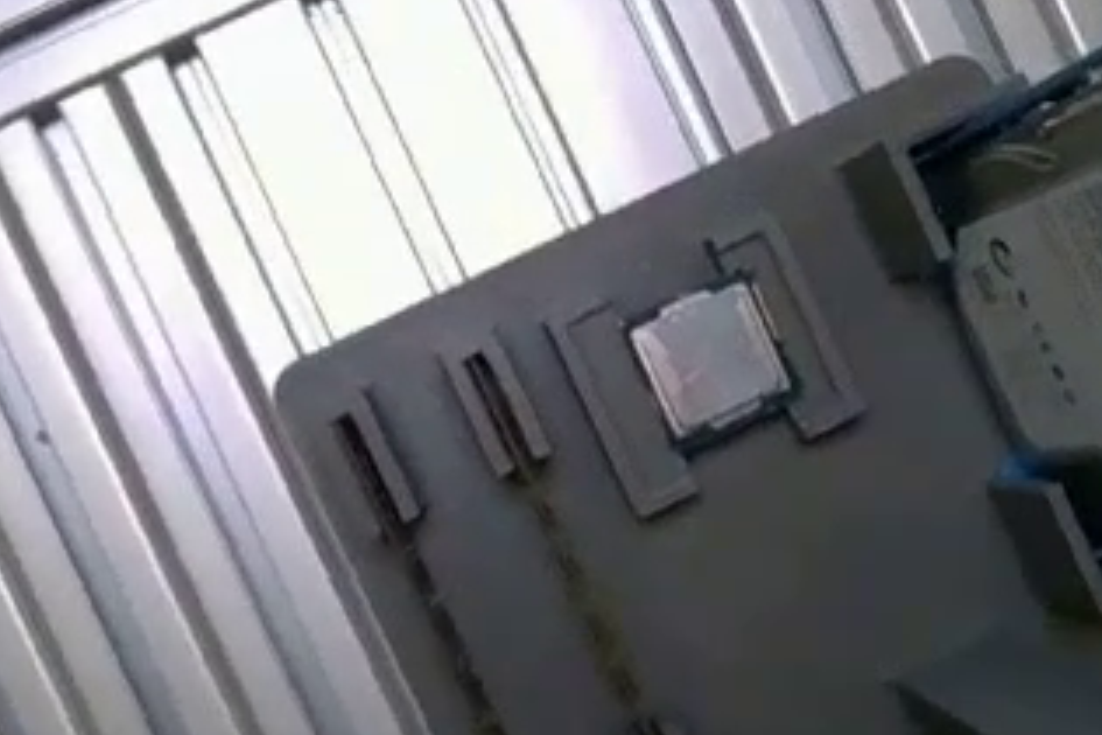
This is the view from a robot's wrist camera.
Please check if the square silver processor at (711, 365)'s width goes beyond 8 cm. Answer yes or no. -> no
